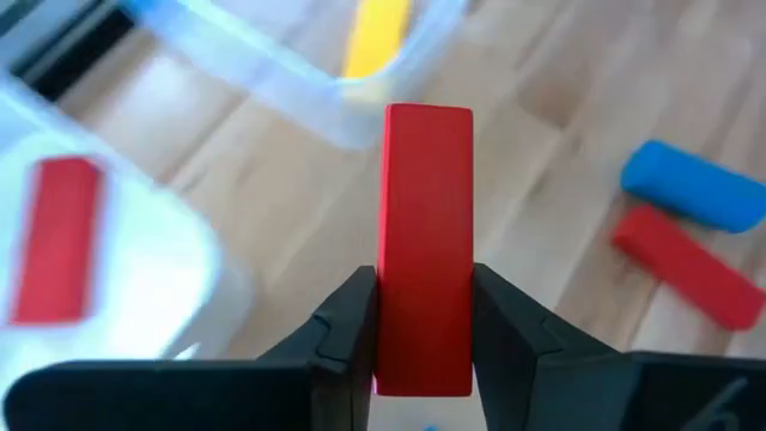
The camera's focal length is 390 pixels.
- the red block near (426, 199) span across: 2cm
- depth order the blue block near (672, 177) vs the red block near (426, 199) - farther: The blue block
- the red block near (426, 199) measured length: 7cm
